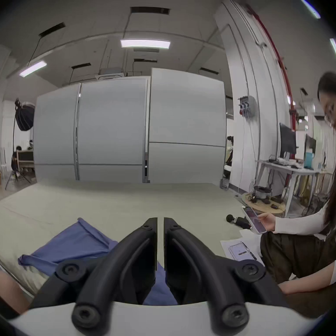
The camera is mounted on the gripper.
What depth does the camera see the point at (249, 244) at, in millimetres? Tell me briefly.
Somewhere near 435 millimeters.

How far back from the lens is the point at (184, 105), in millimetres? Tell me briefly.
Around 1580 millimeters.

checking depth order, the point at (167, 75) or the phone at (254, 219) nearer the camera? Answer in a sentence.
The phone at (254, 219) is closer.

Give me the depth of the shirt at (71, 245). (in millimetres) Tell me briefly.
Roughly 347 millimeters from the viewpoint.

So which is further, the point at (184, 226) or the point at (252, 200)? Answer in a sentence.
My answer is the point at (252, 200).

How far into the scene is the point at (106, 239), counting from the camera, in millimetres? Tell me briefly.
Depth: 444 millimeters.

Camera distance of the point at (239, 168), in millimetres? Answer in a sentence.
The camera is 2269 millimeters from the point at (239, 168).

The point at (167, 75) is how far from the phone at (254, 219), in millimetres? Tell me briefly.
About 1868 millimeters.

